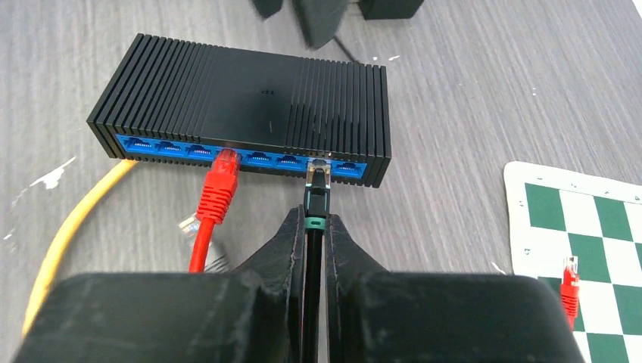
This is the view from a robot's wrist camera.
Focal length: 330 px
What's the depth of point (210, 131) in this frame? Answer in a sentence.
The depth is 148 mm.
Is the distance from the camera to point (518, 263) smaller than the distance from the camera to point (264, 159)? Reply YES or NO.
NO.
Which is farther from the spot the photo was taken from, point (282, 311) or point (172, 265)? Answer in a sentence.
The more distant is point (172, 265).
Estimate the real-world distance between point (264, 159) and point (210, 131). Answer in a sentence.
It comes to 28 mm.
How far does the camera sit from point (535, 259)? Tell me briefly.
Approximately 247 mm.
